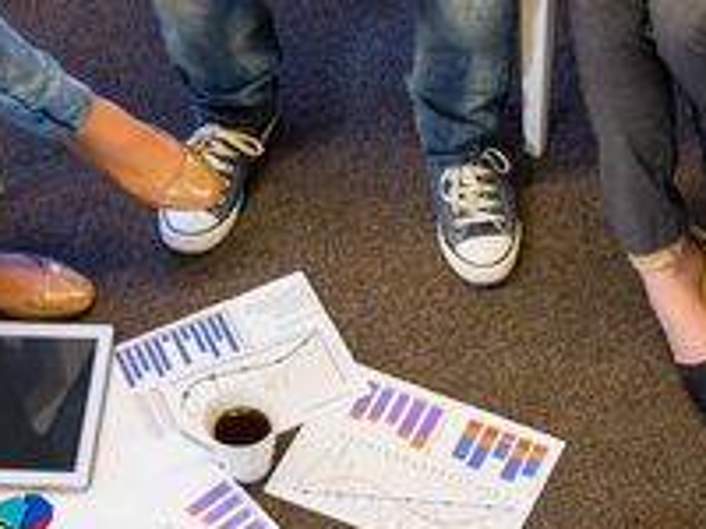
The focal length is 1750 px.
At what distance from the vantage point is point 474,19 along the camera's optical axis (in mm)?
2351

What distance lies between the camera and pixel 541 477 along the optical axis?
7.40ft

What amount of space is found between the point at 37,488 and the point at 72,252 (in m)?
0.44

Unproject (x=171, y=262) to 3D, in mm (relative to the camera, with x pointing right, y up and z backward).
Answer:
(-262, 2, -2552)

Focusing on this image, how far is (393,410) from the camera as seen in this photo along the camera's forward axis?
2335 millimetres

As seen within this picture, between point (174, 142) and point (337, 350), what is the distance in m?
0.38

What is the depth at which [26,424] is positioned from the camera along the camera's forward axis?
91.8 inches

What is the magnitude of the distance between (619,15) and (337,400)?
63 cm

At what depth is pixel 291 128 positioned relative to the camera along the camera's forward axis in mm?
2721

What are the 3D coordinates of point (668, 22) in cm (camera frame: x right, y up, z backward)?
(39, 30, -214)

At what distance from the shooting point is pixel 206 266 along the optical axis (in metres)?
2.54

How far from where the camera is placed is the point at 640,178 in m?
2.27

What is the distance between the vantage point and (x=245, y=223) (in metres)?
2.60

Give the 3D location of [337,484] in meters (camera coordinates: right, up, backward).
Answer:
(-0.02, -0.28, -2.26)

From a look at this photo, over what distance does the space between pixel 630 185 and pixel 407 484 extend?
0.49 m

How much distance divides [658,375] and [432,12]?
1.91 feet

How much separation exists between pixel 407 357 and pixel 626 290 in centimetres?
33

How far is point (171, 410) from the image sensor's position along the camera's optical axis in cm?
235
